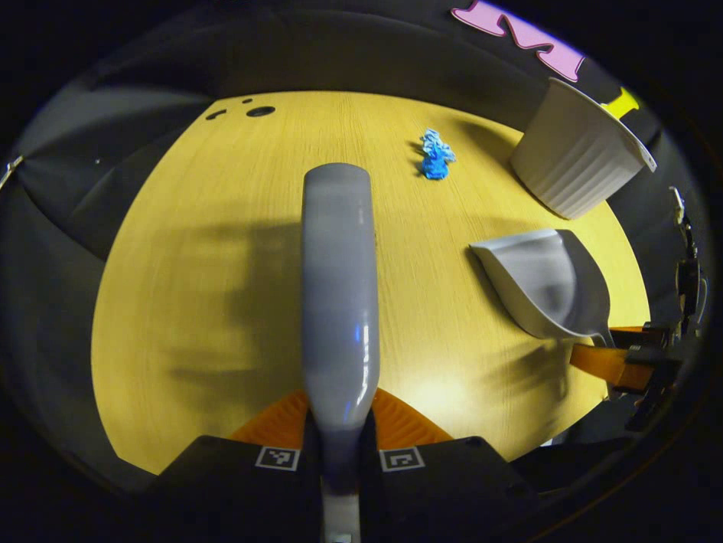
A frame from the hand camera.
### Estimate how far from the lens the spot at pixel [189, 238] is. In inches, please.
7.9

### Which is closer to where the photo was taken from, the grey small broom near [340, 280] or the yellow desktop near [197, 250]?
grey small broom

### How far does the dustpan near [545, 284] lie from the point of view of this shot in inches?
9.6

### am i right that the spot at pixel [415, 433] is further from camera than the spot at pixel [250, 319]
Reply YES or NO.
NO

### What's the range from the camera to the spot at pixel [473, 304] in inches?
8.6

